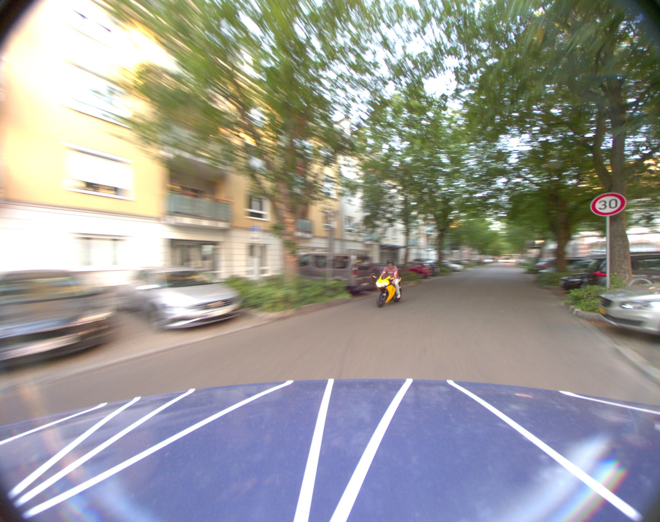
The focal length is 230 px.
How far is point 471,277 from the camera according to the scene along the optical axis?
21.1 meters

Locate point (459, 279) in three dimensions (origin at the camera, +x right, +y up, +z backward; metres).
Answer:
(11.08, -1.35, -20.02)

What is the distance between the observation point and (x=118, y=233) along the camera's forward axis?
8893 millimetres

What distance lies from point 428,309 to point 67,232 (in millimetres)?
12719

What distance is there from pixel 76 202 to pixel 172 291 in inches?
200

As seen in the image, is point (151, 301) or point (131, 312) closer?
point (151, 301)

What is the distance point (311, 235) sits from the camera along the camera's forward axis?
1697 cm

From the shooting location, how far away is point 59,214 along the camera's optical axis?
771cm

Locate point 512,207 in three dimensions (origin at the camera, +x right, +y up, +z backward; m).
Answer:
(15.57, 4.82, -19.91)

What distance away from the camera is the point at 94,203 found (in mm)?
8391

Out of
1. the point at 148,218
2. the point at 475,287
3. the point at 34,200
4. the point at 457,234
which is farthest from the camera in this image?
the point at 457,234

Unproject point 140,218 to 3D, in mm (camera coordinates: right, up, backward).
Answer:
(-7742, 1849, -9422)

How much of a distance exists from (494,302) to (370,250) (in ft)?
51.9

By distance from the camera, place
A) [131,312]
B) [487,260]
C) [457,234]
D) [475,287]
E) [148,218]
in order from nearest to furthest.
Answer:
1. [131,312]
2. [148,218]
3. [475,287]
4. [457,234]
5. [487,260]

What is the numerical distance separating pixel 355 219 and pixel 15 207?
64.6ft

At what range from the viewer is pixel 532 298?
10.3m

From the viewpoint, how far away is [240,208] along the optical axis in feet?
42.3

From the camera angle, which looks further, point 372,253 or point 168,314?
point 372,253

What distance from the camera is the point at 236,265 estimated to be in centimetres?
1268

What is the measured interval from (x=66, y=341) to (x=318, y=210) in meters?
15.7

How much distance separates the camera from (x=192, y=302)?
220 inches

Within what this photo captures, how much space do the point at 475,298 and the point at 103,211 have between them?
15.3 meters

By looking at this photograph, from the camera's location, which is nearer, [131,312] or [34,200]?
[131,312]
